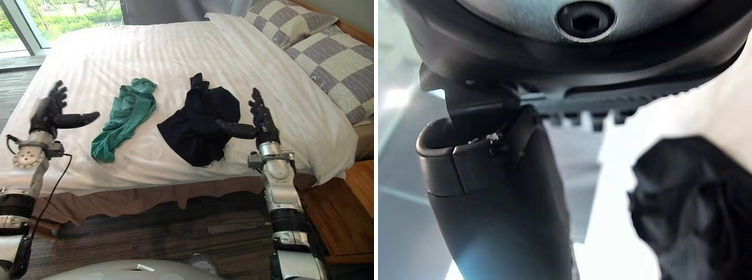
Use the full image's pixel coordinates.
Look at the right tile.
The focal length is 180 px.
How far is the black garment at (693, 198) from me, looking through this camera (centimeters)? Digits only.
26.0
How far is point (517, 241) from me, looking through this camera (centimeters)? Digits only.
6.5
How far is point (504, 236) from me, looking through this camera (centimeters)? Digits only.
6.3
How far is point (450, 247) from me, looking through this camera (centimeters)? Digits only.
6.6
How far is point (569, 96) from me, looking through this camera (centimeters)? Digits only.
6.4
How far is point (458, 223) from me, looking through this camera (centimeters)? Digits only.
6.1
